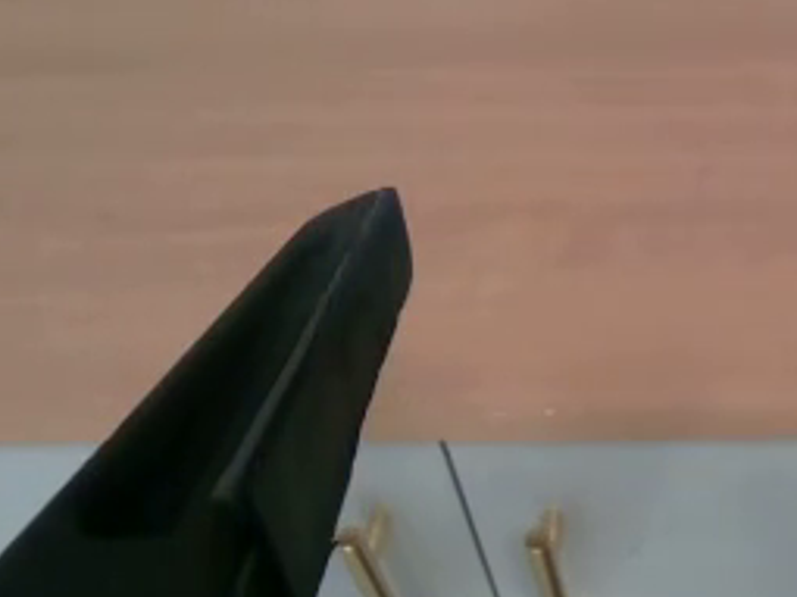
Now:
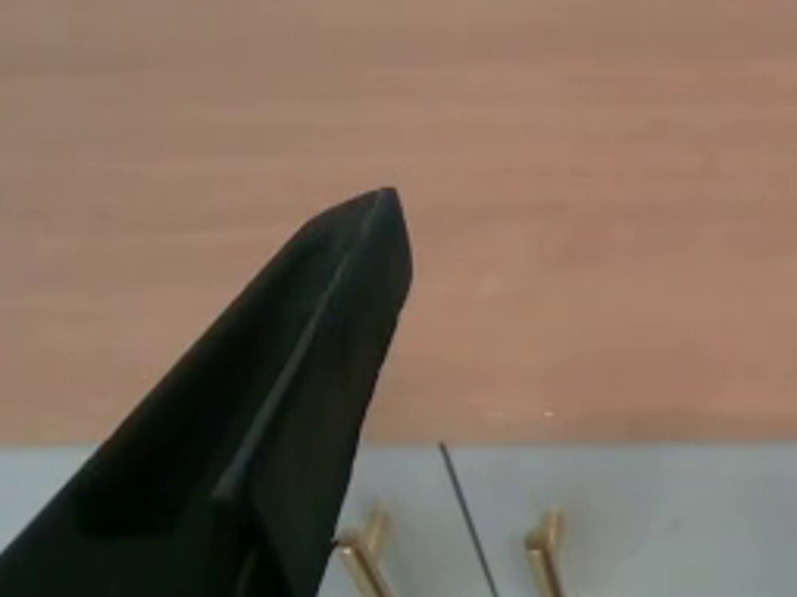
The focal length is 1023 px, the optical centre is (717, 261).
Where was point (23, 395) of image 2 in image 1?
[25, 394]
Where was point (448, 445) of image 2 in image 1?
[449, 444]
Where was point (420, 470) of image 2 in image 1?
[420, 468]
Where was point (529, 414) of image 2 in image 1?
[530, 412]
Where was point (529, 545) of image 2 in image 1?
[530, 544]
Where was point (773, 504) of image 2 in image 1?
[773, 503]
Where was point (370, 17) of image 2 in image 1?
[371, 18]
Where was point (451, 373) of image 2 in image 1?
[452, 372]
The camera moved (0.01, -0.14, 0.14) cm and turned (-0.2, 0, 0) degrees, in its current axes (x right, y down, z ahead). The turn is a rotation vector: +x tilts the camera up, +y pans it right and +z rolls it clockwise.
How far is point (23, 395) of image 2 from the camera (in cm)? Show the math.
In image 1: (25, 394)
Lens distortion: too large to triangulate
Estimated depth ≈ 40.2 cm
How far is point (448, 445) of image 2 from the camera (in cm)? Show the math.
In image 1: (449, 444)
Lens distortion: small
With the camera's turn undone = (449, 444) rotated by (0.2, 0, 0) degrees = (449, 440)
Disparity in y = 440 − 445 = -5 px, too small to triangulate
Estimated depth ≈ 39.3 cm
